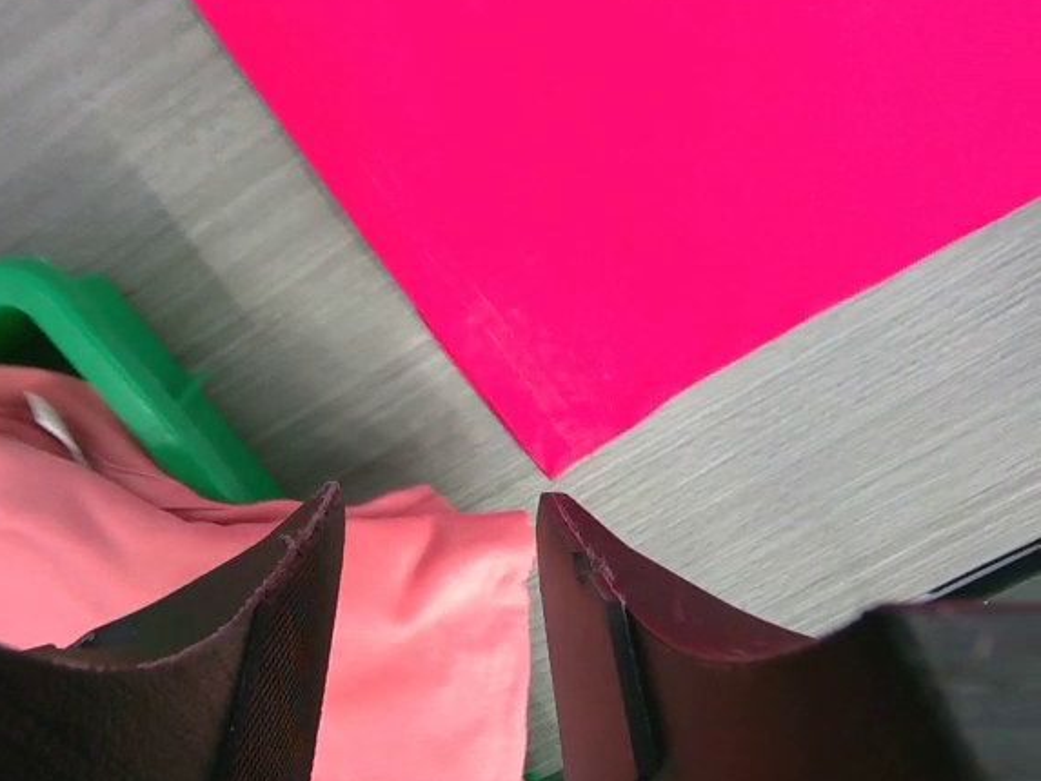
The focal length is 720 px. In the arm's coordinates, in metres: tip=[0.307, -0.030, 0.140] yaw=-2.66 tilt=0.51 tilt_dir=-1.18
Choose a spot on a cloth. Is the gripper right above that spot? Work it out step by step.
Cloth: at (42, 545)
Going straight down, the gripper lands at: (431, 341)
Gap right in the picture ≈ -0.112 m
Gap up in the picture ≈ -0.036 m
Picture right, in the arm's axes = (cos(yaw), sin(yaw)) = (cos(-2.66), sin(-2.66)) = (-0.886, -0.463)
Picture up, in the arm's axes = (-sin(yaw), cos(yaw)) = (0.463, -0.886)
Move = gap right × picture right + gap up × picture up = -0.112 × (-0.886, -0.463) + (-0.036) × (0.463, -0.886) = (0.083, 0.084) m
Goal = tip + move = (0.307, -0.030) + (0.083, 0.084) = (0.390, 0.054) m
Distance to move = √(0.083² + 0.084²) = 0.118 m
Lined up (within 0.02 m)? 0.118 ≥ 0.02, so no
